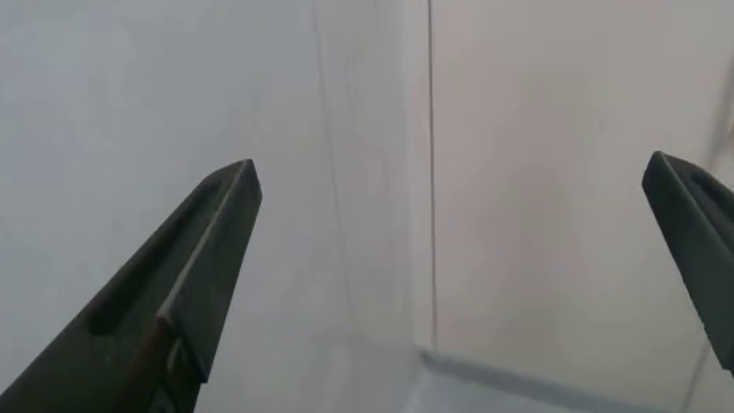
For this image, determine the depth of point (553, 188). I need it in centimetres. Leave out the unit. 66.7
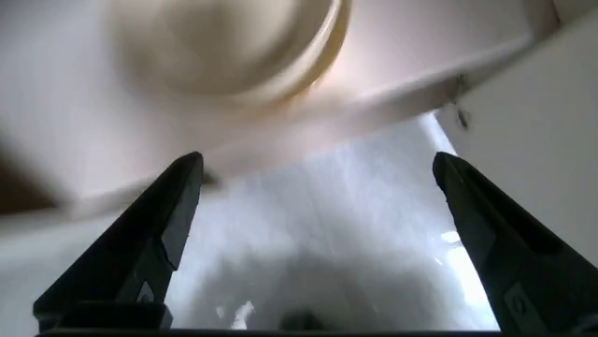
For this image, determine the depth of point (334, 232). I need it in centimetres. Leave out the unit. 65.9
